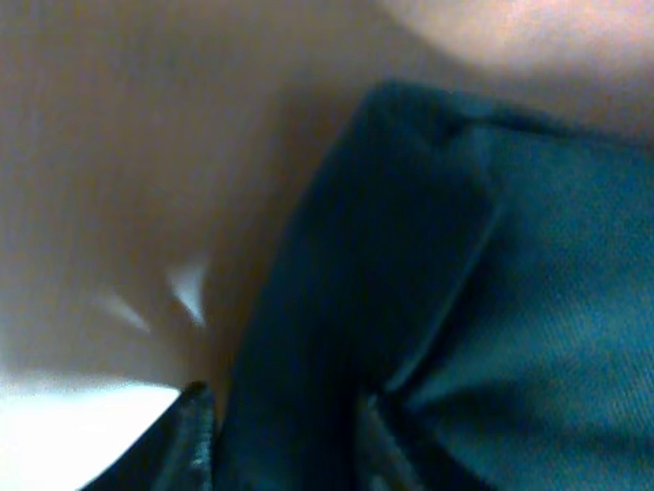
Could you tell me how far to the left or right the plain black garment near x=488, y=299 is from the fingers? right 2 in
